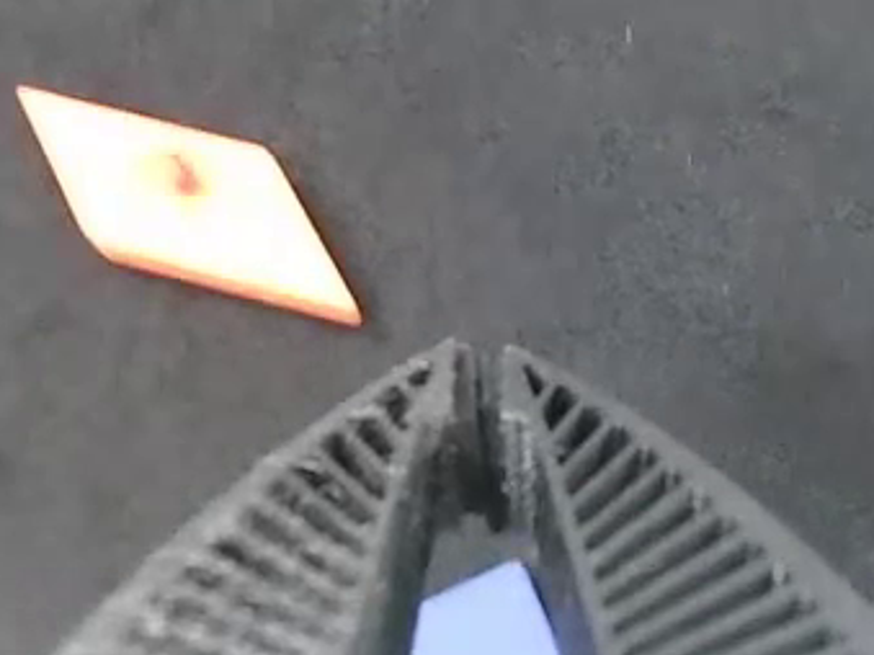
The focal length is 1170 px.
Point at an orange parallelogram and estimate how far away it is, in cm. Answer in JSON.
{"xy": [181, 207], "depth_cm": 21.0}
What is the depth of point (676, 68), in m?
0.237
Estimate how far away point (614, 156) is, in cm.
22.8
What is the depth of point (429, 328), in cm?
21.0
